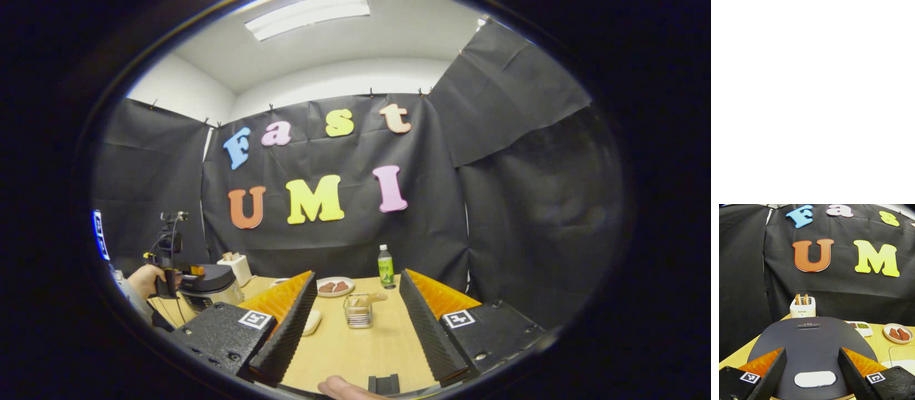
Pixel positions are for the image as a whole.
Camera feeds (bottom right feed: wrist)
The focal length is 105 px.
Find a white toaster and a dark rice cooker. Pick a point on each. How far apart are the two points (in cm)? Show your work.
White toaster: pixel (802, 309), depth ~ 45.5 cm
Dark rice cooker: pixel (810, 341), depth ~ 18.4 cm
Offset across the image ~ 8.3 cm
Depth offset = 45.5 - 18.4 = 27.1 cm
Total distance = sqrt(offset across the image**2 + depth offset**2) = sqrt(8.3**2 + 27.1**2) = 28.3 cm
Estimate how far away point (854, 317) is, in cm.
72.1
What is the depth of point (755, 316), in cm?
76.6
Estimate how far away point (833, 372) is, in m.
0.115
